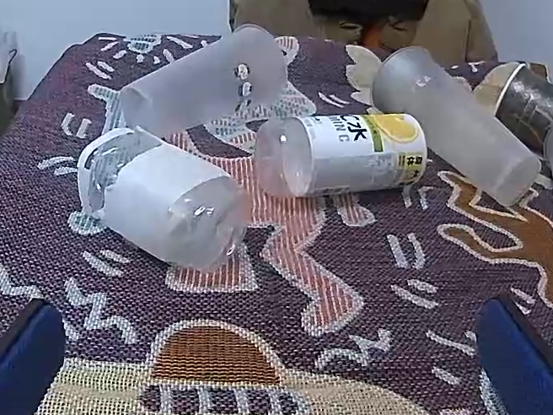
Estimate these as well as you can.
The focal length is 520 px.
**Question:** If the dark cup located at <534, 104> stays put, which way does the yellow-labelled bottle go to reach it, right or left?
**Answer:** Right.

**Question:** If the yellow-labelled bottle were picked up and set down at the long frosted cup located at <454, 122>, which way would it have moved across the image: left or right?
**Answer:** Right.

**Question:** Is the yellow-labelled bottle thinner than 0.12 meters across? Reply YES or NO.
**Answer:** YES.

